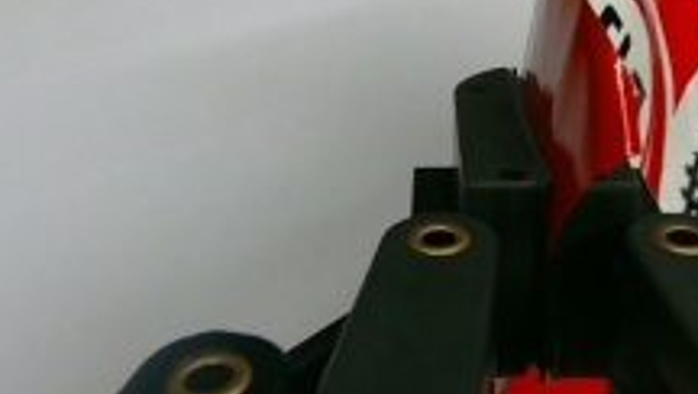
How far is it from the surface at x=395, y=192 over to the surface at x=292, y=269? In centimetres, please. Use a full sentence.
In the real scene, the surface at x=395, y=192 and the surface at x=292, y=269 are separated by 4.2 centimetres, point to point.
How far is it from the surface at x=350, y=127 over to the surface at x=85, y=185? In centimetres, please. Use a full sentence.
In the real scene, the surface at x=350, y=127 and the surface at x=85, y=185 are separated by 8.3 centimetres, point to point.
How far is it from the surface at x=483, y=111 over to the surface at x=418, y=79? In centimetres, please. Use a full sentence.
In the real scene, the surface at x=483, y=111 and the surface at x=418, y=79 are separated by 15.6 centimetres, point to point.
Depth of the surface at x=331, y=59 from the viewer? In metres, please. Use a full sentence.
The surface at x=331, y=59 lies at roughly 0.263 metres from the camera.
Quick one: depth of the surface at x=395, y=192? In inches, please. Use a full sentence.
The distance between the lens and the surface at x=395, y=192 is 9.1 inches.
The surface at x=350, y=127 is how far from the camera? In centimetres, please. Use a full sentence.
Seen from the camera, the surface at x=350, y=127 lies at a depth of 24.6 centimetres.
